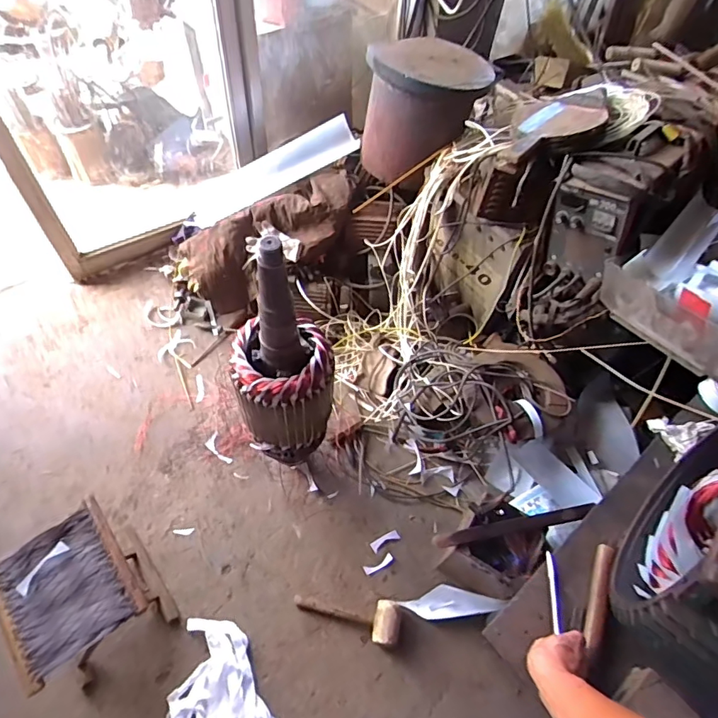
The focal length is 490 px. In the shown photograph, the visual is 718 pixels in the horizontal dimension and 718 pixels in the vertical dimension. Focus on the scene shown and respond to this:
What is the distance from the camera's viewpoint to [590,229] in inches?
46.78

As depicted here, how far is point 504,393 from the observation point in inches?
57.19

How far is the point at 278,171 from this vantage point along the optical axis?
1788 mm

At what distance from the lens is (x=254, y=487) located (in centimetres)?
148.8

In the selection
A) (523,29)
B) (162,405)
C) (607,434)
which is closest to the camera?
(607,434)

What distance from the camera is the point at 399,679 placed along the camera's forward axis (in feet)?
4.095

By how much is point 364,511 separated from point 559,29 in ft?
6.698

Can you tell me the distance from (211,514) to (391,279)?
95.7cm

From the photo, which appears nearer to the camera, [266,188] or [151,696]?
[151,696]

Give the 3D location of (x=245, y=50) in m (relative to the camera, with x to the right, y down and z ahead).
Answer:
(-0.361, -0.984, 1.568)

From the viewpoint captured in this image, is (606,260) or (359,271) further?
(359,271)

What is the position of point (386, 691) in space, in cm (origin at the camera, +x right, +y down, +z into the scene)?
(6.9, 83.3, 122.9)

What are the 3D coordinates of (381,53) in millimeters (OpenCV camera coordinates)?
(68, -898, 1444)

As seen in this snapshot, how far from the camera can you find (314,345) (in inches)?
42.61

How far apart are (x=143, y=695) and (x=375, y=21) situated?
2.456 metres

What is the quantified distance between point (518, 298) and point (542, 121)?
46.7 cm

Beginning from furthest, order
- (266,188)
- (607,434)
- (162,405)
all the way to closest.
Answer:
(266,188)
(162,405)
(607,434)

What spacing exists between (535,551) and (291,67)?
176.0cm

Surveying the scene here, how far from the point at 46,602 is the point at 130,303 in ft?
3.508

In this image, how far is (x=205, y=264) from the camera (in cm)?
166.3

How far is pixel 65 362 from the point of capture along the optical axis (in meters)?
1.676

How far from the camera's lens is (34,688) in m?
1.001

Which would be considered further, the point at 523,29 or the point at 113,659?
the point at 523,29
